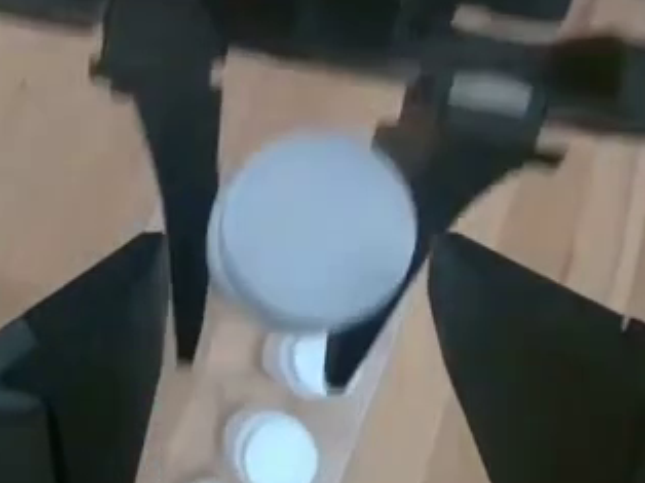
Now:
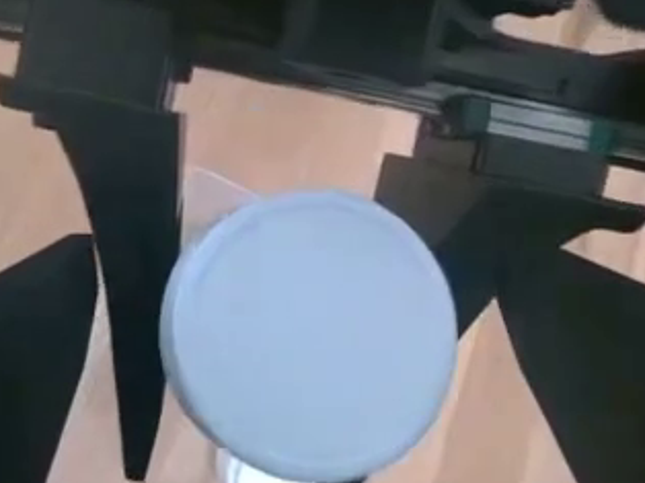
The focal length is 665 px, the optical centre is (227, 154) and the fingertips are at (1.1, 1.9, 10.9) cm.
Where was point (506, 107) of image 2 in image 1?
[465, 78]
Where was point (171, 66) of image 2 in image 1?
[212, 51]
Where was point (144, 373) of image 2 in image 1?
[191, 288]
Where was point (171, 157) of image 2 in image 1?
[215, 121]
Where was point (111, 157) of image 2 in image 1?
[171, 120]
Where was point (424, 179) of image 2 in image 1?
[405, 136]
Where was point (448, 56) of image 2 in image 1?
[421, 42]
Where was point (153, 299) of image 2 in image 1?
[201, 224]
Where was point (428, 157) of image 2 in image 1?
[409, 117]
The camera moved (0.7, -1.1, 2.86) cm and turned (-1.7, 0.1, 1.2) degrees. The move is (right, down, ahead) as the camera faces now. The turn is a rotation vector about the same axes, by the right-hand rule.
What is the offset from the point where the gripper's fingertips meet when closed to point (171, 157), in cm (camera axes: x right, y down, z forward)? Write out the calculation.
Same point in image 1: (215, 121)
Lens distortion: small
Corrected for the turn = (215, 121) rotated by (1.7, -0.1, -1.2) degrees = (213, 101)
Disparity in y = 101 − 157 = -56 px
Pixels from centre = 101 − 154 = -53 px
Depth = (focal length × move down − pixels from centre × move ahead) / disparity = (665 × (-1.1) − (-53) × 2.86) / (-56) = (-731.5 − (-151.58)) / (-56) = -579.92 / (-56) = 10.4 cm
Right of the camera = (x − centre x) × depth / focal length = (171 − 227) × 10.4 / 665 = -0.9 cm
Down from the camera = (y − centre y) × depth / focal length = (157 − 154) × 10.4 / 665 = 0.0 cm
Offset = (right, down, depth) − fingertips = (-0.9, 0.0, 10.4) − (1.1, 1.9, 10.9) = (-2.0, -1.9, -0.5) cm
Would the fingertips close on that exact spot? no
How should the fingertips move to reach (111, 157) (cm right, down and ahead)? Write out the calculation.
Same point in image 1: (171, 120)
Lens distortion: small
Corrected for the turn = (171, 120) rotated by (1.7, -0.1, -1.2) degrees = (169, 101)
Disparity in x = 169 − 111 = 58 px
Pixels from centre = 169 − 227 = -58 px
Depth = (focal length × move right − pixels from centre × move ahead) / disparity = (665 × 0.7 − (-58) × 2.86) / 58 = (465.5 − (-165.88)) / 58 = 631.38 / 58 = 10.9 cm
Right of the camera = (x − centre x) × depth / focal length = (111 − 227) × 10.9 / 665 = -1.9 cm
Down from the camera = (y − centre y) × depth / focal length = (157 − 154) × 10.9 / 665 = 0.0 cm
Offset = (right, down, depth) − fingertips = (-1.9, 0.0, 10.9) − (1.1, 1.9, 10.9) = (-3.0, -1.9, 0.0) cm
Would the fingertips close on that exact spot? maybe
